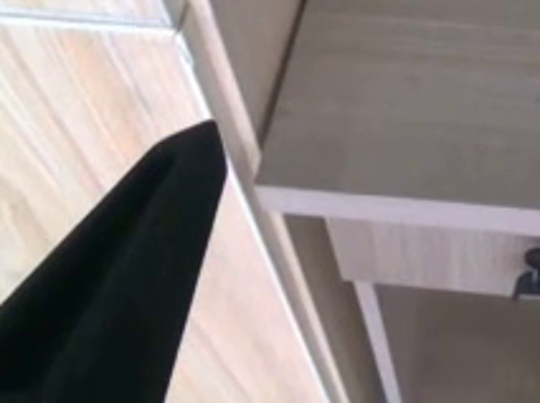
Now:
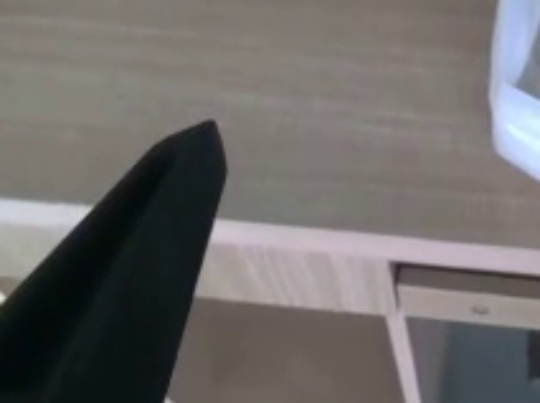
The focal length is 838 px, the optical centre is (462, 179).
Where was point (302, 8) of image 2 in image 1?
out of view
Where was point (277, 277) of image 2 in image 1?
out of view
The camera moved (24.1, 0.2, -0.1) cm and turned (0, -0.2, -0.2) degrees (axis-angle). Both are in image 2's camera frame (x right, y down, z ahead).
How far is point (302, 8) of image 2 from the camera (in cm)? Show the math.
Same point in image 1: out of view, so can't triangulate
Depth ≈ 52.0 cm
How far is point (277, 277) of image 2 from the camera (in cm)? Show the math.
Same point in image 1: out of view, so can't triangulate
Depth ≈ 53.0 cm
